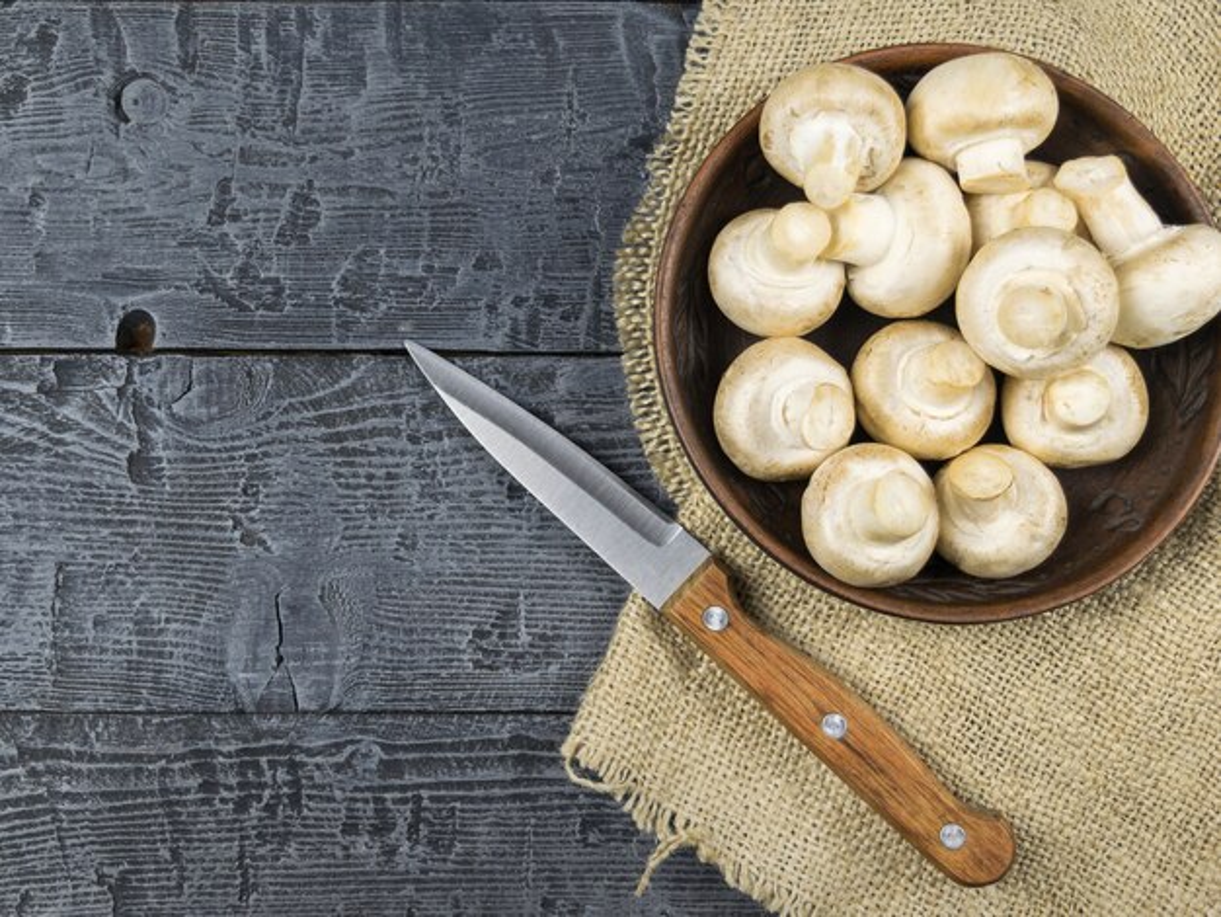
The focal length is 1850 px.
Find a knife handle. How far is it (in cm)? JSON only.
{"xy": [841, 732], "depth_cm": 49.7}
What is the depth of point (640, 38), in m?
0.541
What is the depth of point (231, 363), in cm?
54.2
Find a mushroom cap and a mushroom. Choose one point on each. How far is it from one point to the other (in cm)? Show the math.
Mushroom cap: pixel (1038, 303), depth ≈ 43.5 cm
Mushroom: pixel (904, 240), depth ≈ 46.0 cm
Offset across the image ≈ 3.3 cm
Depth offset = 46.0 - 43.5 = 2.5 cm
Total distance = sqrt(offset across the image^2 + depth offset^2) = sqrt(3.3^2 + 2.5^2) = 4.1 cm
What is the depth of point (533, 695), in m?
0.539
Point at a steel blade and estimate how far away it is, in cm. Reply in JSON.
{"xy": [572, 482], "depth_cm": 51.6}
